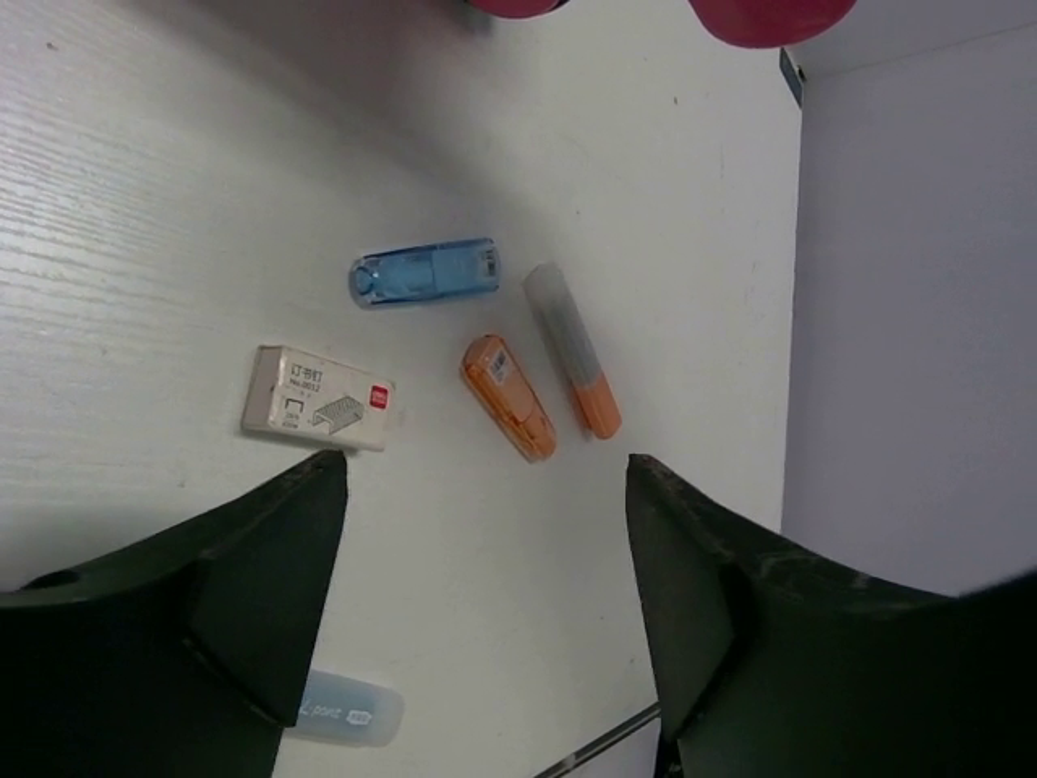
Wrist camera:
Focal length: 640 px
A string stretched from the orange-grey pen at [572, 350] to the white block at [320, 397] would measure 17.8 cm.
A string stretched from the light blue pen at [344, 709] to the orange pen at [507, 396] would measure 15.8 cm.
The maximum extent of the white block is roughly 5.4 cm.
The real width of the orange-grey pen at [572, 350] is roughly 2.3 cm.
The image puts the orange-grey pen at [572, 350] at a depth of 37.1 cm.
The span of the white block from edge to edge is 3.1 cm.
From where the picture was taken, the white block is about 23.1 cm away.
